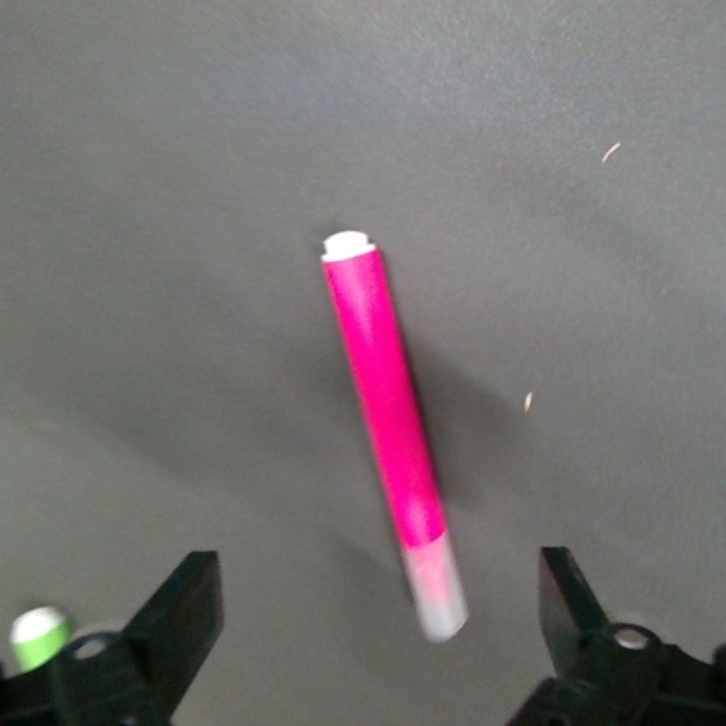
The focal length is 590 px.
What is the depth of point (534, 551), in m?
0.19
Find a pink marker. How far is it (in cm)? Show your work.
Pixel: (389, 427)
Edge pixels: (371, 442), (423, 427)
Size in pixels = sqrt((423 - 371)^2 + (442 - 427)^2) = 54 px
Physical size ≈ 1.6 cm
Distance from the camera = focal length * physical size / size in pixels = 590 * 1.6 / 54 = 17.5 cm
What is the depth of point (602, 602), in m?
0.19
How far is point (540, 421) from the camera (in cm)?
17.7
